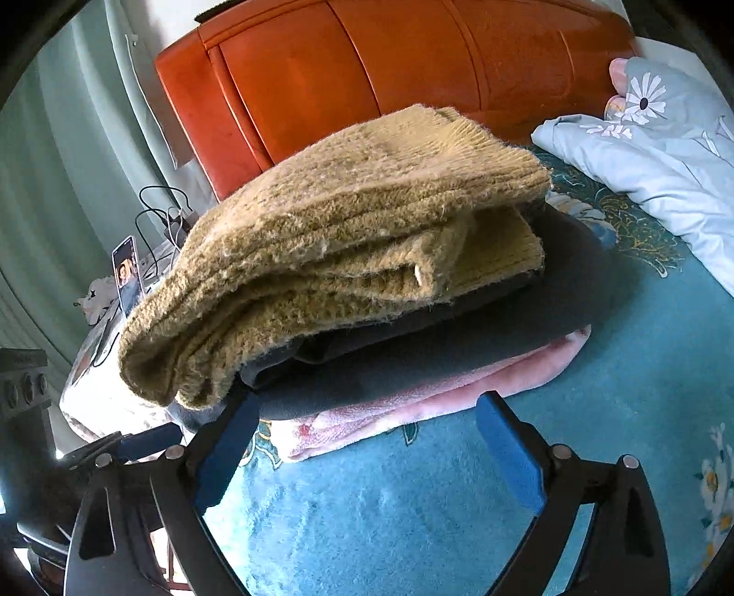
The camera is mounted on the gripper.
**Question:** Next: the point at 202,279 or the point at 468,275, which is closer to the camera?
**Answer:** point at 202,279

**Question:** Along the viewing direction, how far away is the phone in centimetres? Number only.
**Answer:** 37.9

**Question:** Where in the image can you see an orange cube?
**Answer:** can't see any orange cube

**Question:** From the camera's point of view, is the point at 347,523 more than 30 cm away?
**Answer:** no

